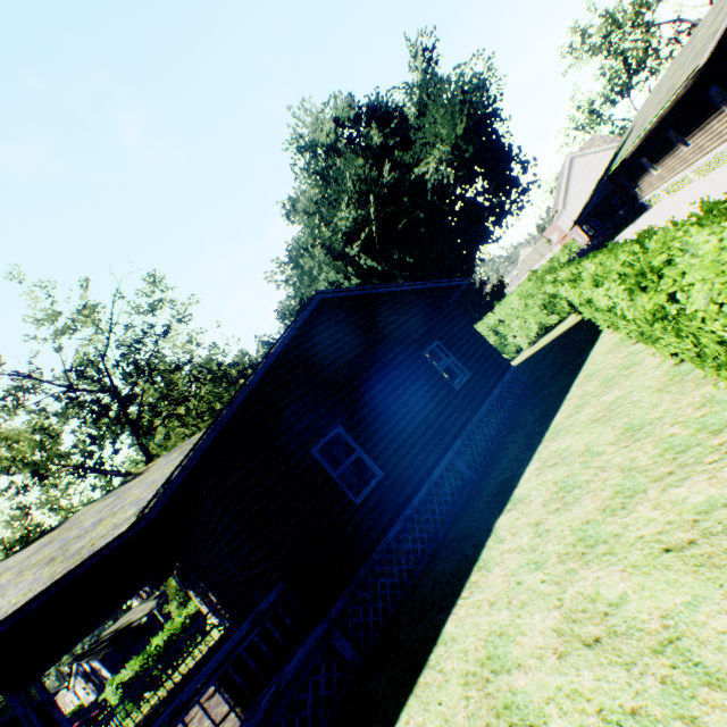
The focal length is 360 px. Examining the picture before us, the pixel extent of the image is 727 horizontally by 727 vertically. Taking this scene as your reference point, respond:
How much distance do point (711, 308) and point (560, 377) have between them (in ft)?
30.5

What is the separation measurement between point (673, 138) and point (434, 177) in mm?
14736

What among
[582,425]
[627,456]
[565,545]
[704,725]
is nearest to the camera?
[704,725]

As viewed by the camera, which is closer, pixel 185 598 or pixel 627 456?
pixel 627 456

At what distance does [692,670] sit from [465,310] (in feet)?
111

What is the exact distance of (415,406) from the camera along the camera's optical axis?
33.5 ft

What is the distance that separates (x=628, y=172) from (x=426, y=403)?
30569 mm

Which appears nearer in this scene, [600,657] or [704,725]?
[704,725]

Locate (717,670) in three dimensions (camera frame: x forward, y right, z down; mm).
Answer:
(2725, 2652, 2303)

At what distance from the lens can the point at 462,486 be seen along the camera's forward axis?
33.7ft

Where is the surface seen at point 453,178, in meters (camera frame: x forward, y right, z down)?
(30.34, 7.54, -15.41)

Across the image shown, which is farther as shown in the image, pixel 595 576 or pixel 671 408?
pixel 671 408

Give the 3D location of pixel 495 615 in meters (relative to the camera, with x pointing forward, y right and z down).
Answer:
(5.03, 1.83, 3.48)

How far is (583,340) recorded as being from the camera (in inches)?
517

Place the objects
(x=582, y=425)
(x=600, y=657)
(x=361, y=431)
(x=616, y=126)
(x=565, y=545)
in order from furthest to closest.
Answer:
(x=616, y=126) → (x=361, y=431) → (x=582, y=425) → (x=565, y=545) → (x=600, y=657)

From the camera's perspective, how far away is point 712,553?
136 inches

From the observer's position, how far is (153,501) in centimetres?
596

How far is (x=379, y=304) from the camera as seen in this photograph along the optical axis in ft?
38.9

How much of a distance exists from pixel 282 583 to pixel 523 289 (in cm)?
1802

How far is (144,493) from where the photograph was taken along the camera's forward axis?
7.46 meters

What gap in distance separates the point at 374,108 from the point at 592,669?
1434 inches

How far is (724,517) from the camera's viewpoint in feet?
12.0

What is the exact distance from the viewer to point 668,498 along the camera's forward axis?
4.39 meters
